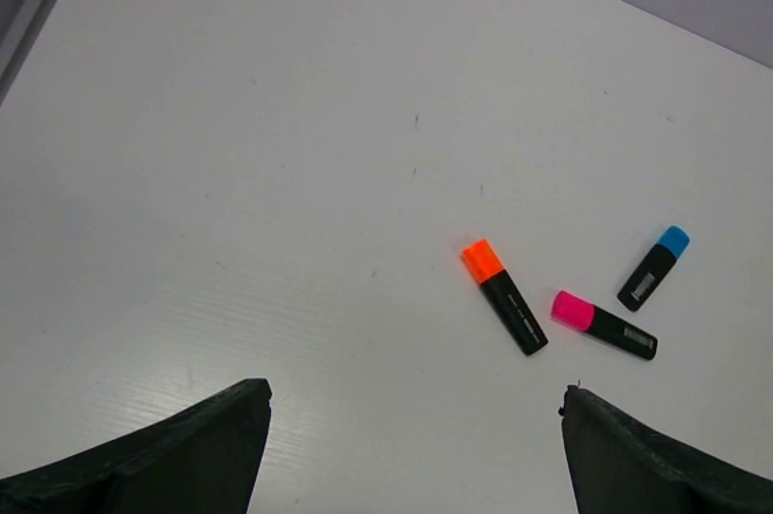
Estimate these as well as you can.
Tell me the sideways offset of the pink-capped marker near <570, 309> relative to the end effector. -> 12.0 centimeters right
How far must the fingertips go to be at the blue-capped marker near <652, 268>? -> 42.1 centimeters
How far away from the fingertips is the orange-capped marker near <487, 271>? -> 30.9 centimeters
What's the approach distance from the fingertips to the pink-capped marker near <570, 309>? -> 23.0 centimeters
